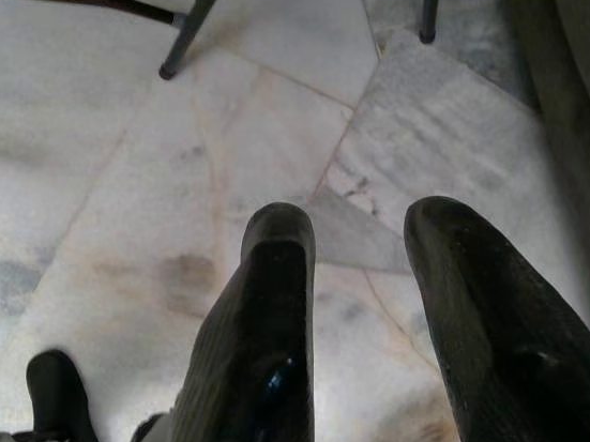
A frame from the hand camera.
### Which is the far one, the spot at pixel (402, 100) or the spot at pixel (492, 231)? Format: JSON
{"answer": "spot at pixel (402, 100)"}

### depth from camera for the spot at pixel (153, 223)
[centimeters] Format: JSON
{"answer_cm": 68.1}

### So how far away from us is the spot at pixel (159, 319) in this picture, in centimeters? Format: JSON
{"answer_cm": 66.9}

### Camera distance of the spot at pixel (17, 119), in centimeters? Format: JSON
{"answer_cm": 69.9}

